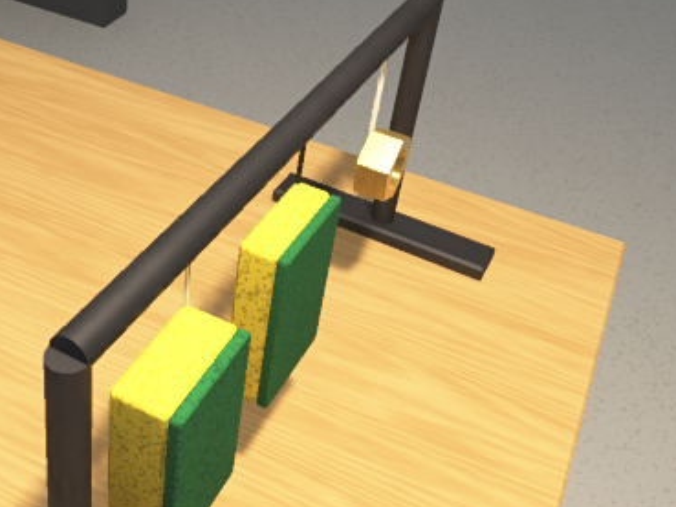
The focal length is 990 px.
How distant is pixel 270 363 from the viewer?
0.483m

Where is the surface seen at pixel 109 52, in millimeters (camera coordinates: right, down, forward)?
(-506, -446, 2124)

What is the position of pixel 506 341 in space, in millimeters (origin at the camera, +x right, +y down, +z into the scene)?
(106, 55, 648)

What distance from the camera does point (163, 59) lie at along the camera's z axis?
2.133m

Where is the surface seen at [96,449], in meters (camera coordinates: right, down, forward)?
(-0.130, 0.105, 0.527)

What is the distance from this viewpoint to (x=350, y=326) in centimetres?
63.5

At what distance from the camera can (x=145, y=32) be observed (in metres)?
2.223

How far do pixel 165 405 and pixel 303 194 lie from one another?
15.3 centimetres

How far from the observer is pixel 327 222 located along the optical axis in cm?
48.1

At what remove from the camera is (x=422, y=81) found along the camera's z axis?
0.637 m

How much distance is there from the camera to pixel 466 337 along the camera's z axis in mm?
645

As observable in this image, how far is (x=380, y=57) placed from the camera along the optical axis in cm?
52.3

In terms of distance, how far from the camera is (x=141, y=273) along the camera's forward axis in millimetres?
353
